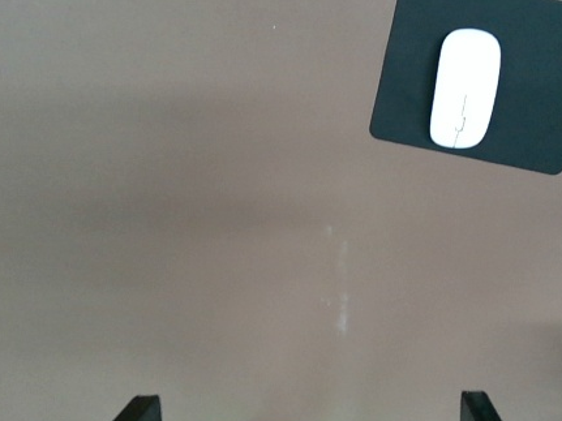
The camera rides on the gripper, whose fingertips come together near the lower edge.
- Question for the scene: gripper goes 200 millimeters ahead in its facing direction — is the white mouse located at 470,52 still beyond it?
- Yes
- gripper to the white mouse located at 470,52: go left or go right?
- Confirmed: right.
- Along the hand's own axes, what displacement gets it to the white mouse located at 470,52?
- You'd move 124 millimeters right, 181 millimeters up and 316 millimeters forward.
